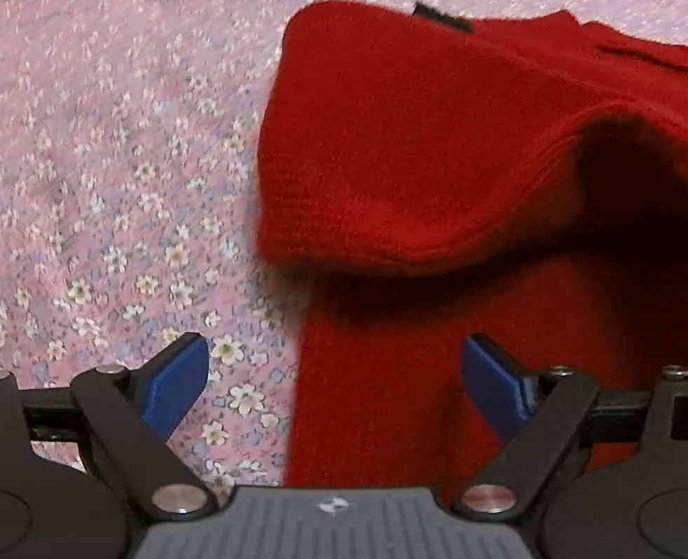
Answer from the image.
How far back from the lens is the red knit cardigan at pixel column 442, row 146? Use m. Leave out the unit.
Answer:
0.194
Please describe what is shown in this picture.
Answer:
A robotic gripper with blue-padded fingers is positioned over a folded red knitted item lying on a pink fabric with a floral pattern.
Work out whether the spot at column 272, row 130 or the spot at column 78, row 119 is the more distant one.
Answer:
spot at column 78, row 119
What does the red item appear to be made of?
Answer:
It appears to be made of a soft knitted fabric, possibly wool.
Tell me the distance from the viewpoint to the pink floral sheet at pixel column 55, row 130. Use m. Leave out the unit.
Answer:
0.248
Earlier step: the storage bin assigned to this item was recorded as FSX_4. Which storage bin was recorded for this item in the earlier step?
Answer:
The recorded storage bin was FSX_4.
